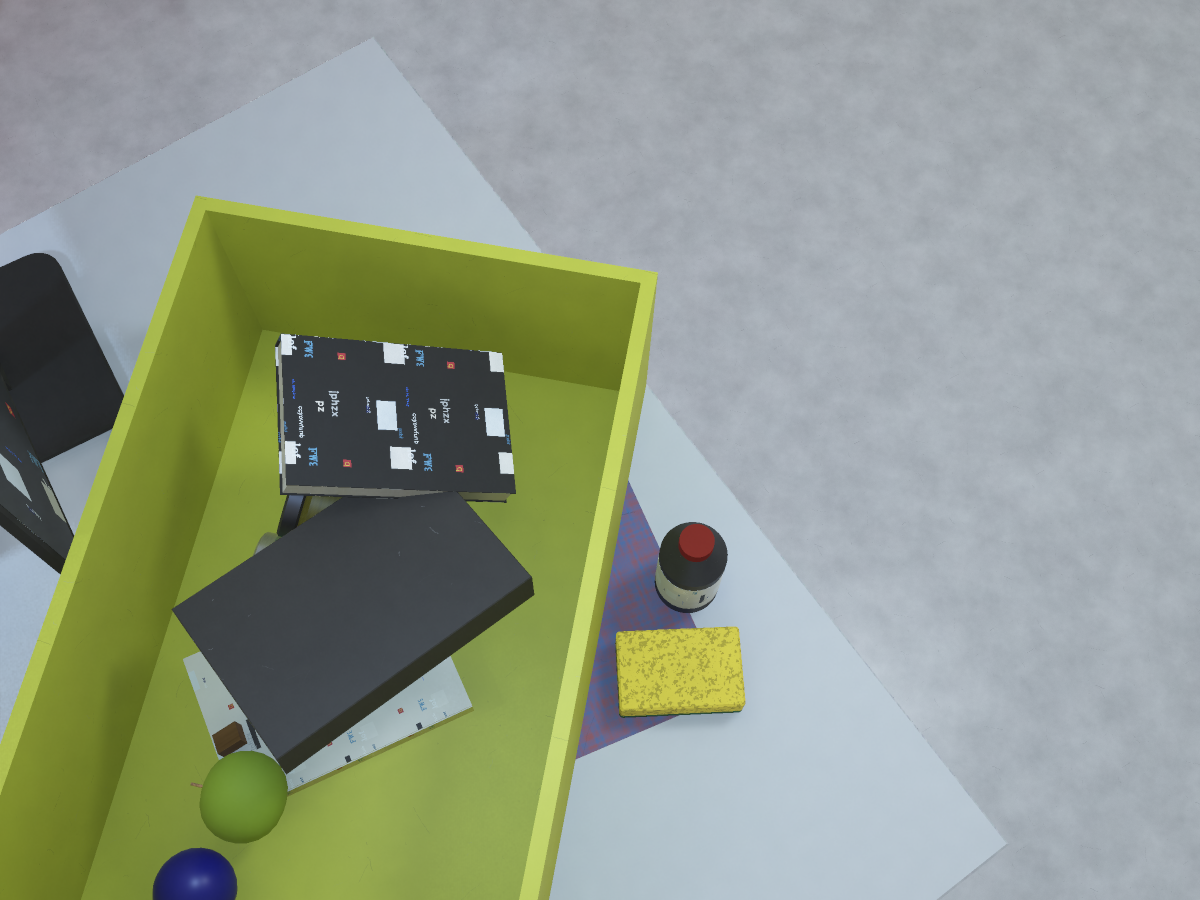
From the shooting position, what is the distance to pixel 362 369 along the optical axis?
3.563ft

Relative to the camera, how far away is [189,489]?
1199 millimetres

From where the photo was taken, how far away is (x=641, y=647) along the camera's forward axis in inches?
46.23

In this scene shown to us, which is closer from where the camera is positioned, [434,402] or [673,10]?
[434,402]

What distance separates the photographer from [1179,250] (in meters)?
2.18

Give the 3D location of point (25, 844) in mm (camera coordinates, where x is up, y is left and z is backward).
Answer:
(-295, 430, -989)

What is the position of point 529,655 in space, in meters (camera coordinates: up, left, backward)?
(-0.186, 0.064, -1.199)

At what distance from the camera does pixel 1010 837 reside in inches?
71.58

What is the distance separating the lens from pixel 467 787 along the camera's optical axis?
1.15 meters

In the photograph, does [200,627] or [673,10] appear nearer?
[200,627]

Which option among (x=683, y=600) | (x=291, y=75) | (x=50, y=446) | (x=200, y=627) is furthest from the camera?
(x=291, y=75)

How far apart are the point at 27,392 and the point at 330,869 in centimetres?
55.0

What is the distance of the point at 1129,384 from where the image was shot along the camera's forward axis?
2.09 m

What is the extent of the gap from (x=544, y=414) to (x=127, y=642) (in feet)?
1.42

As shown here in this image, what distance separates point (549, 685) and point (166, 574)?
35.6 cm

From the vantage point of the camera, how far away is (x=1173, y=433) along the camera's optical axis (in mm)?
2055

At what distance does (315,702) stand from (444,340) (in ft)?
1.35
